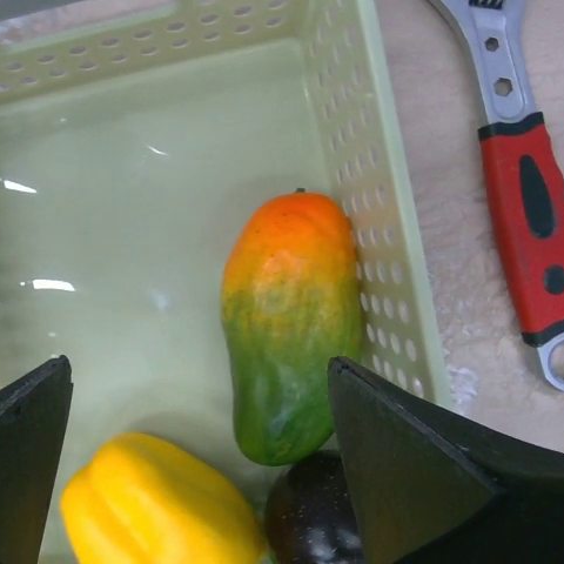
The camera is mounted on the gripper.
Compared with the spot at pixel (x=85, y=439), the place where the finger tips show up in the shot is higher.
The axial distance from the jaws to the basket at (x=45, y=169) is 14.3 centimeters.
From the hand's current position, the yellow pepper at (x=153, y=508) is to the left.
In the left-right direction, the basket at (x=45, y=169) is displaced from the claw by 8.1 centimeters to the left.
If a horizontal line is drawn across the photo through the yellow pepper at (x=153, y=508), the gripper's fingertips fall above it.
